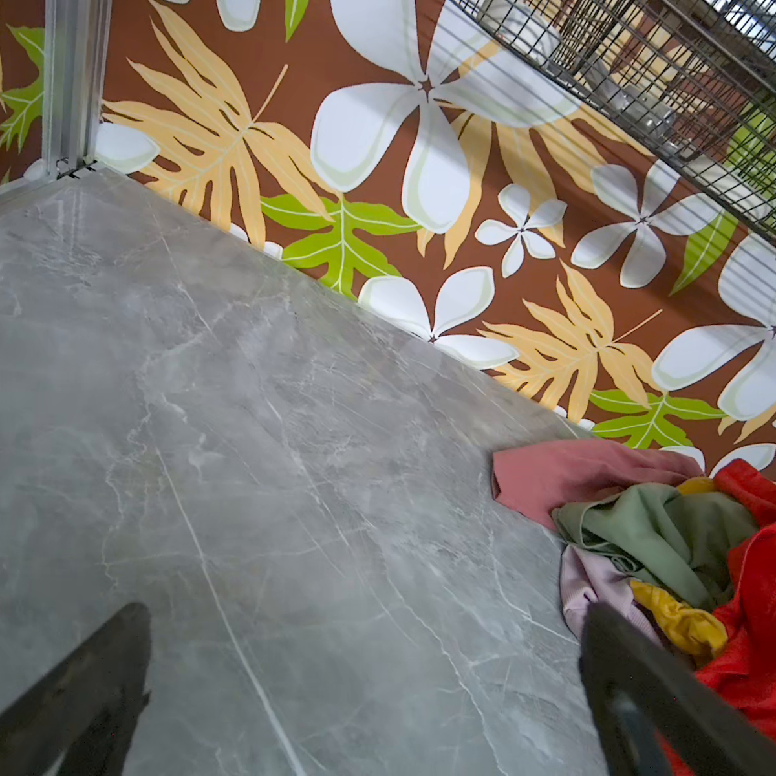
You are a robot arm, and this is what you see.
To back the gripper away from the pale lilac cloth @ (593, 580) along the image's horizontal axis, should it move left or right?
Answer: left
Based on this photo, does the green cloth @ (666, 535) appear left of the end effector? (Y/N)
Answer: N
